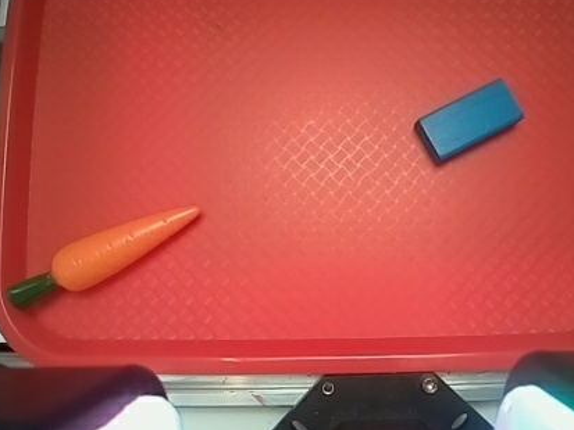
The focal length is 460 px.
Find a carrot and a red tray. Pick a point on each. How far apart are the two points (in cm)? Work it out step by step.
Carrot: pixel (111, 253), depth ~ 27.9 cm
Red tray: pixel (314, 351), depth ~ 27.9 cm
Gap in the image plane ~ 13.8 cm
Depth gap = 27.9 - 27.9 = 0.0 cm
Straight-line distance = sqrt(gap in the image plane**2 + depth gap**2) = sqrt(13.8**2 + 0.0**2) = 13.8 cm
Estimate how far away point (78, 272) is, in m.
0.277
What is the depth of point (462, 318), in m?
0.287
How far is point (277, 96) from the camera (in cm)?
30.2
